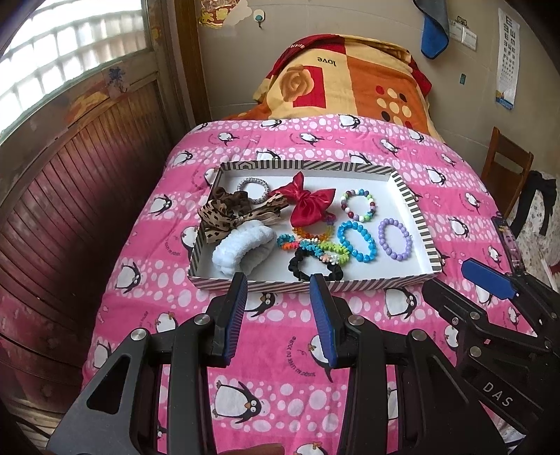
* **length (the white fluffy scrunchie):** 0.081 meters.
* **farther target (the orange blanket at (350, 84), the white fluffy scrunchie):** The orange blanket.
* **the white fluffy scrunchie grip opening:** 0.053 meters.
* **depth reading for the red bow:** 0.309 meters.
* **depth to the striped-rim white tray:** 0.293 meters.
